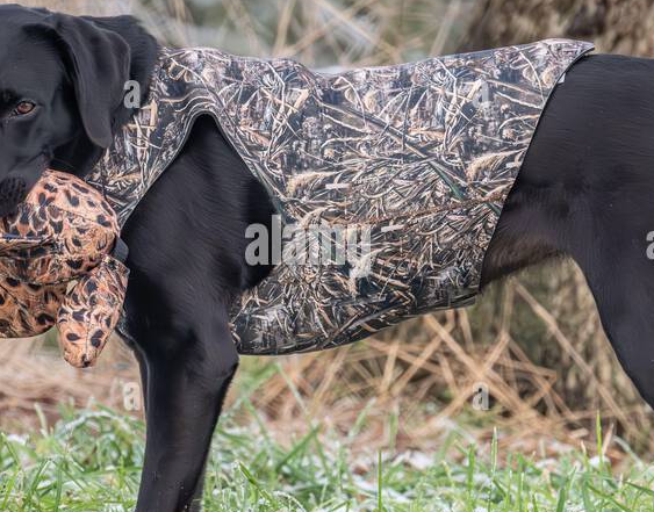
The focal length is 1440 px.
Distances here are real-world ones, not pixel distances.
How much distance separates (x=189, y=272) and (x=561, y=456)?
1.41m

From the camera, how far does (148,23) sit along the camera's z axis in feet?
15.8

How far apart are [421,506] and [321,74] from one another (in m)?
0.98

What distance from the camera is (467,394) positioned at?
4323mm

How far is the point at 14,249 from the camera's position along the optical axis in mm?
2623

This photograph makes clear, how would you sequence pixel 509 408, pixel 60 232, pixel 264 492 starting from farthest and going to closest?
pixel 509 408 → pixel 264 492 → pixel 60 232

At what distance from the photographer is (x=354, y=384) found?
4.51m

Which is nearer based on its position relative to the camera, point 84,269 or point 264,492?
point 84,269

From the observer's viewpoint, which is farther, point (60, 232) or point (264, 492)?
point (264, 492)

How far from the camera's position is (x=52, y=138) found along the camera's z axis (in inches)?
107

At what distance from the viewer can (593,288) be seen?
9.00 feet

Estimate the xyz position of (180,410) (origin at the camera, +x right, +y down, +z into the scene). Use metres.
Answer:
(-0.28, 0.29, 2.71)

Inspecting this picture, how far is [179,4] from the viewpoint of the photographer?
15.8ft

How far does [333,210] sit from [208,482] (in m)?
0.99

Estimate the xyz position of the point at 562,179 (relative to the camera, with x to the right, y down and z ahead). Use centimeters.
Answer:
(45, -15, 275)

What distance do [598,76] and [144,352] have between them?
3.39 ft

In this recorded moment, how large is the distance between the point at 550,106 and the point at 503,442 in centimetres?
150

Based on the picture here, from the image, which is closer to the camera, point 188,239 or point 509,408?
point 188,239

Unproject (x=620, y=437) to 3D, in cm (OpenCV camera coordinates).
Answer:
(87, 54, 425)

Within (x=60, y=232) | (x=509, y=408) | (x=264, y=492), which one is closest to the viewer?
(x=60, y=232)

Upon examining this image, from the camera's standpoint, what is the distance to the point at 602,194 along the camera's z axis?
2717 mm

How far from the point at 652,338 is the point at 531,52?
62cm

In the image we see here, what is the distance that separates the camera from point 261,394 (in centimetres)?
440
